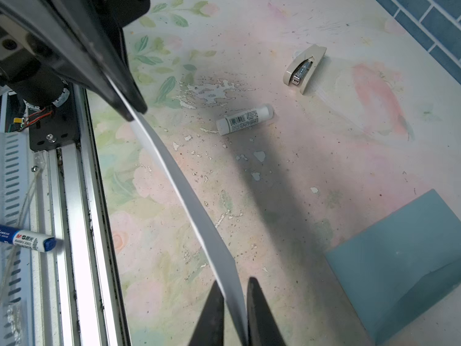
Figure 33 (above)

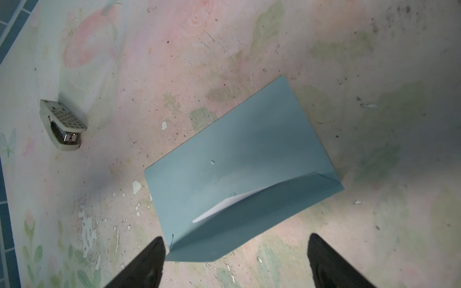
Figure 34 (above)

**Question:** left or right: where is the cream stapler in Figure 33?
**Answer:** right

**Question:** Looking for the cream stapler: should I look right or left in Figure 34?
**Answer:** left

